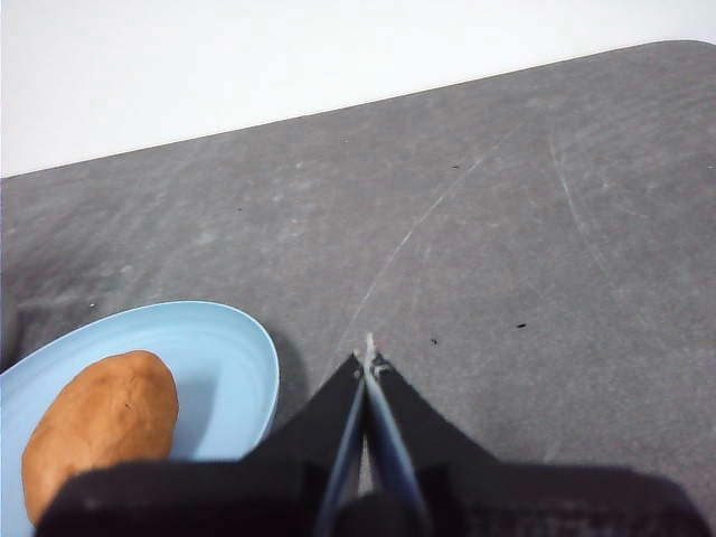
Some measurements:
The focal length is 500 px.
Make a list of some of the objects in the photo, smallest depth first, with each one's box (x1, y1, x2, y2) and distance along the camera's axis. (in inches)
- brown potato: [22, 350, 178, 524]; 9.3 in
- light blue plate: [0, 301, 279, 537]; 12.6 in

